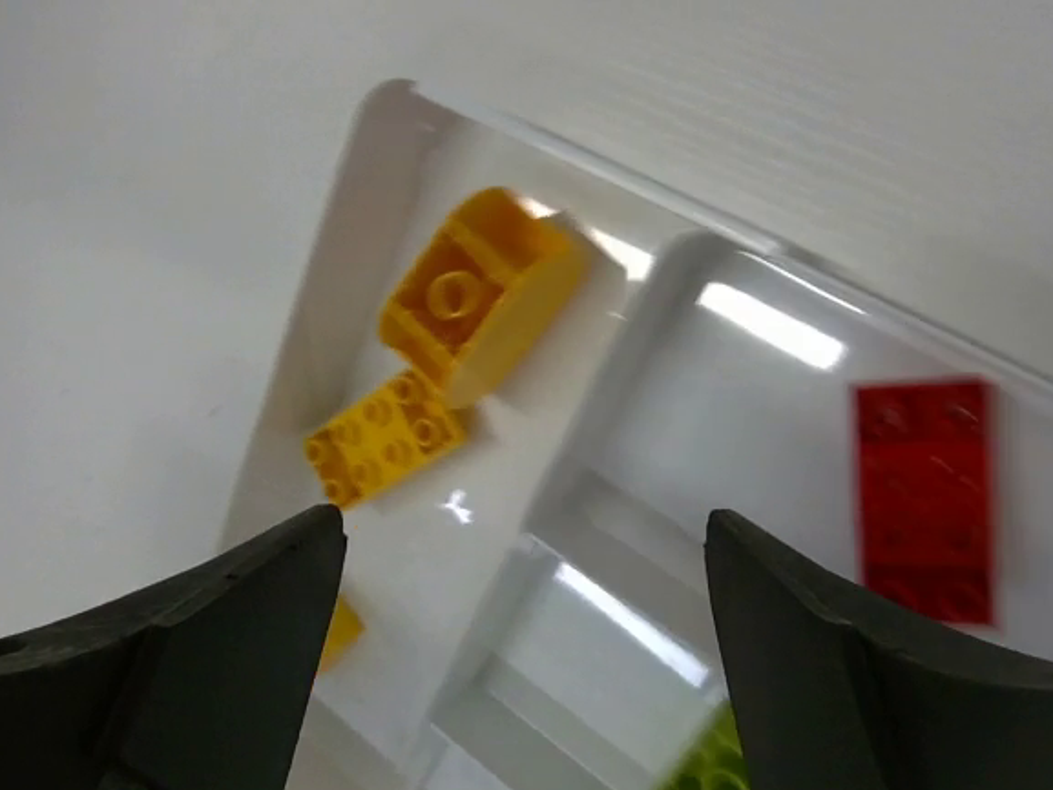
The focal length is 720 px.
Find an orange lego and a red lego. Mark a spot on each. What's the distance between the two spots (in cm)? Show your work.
Orange lego: at (499, 272), depth ≈ 21.3 cm
Red lego: at (924, 433), depth ≈ 17.7 cm
Difference across the image ≈ 11.8 cm
Depth difference = 21.3 - 17.7 = 3.6 cm
Distance = sqrt(difference across the image^2 + depth difference^2) = sqrt(11.8^2 + 3.6^2) = 12.3 cm
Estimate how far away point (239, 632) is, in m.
0.104
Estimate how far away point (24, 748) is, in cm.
6.3
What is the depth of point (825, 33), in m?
0.195
